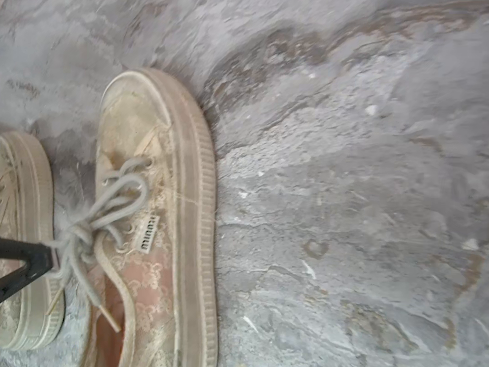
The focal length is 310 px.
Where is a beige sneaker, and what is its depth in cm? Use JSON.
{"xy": [149, 285], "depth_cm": 20.0}
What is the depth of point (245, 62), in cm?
24.6
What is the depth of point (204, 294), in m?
0.23
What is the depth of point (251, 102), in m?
0.24
